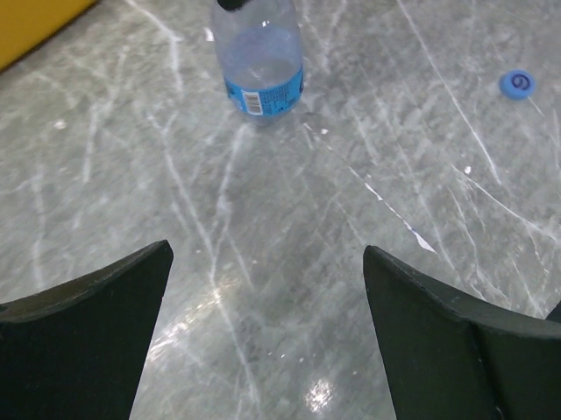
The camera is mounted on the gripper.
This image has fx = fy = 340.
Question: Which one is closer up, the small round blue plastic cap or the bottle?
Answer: The bottle

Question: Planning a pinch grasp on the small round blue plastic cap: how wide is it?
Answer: ~3.7 centimetres

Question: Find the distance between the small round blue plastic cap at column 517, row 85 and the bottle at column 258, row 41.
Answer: ~28.3 centimetres

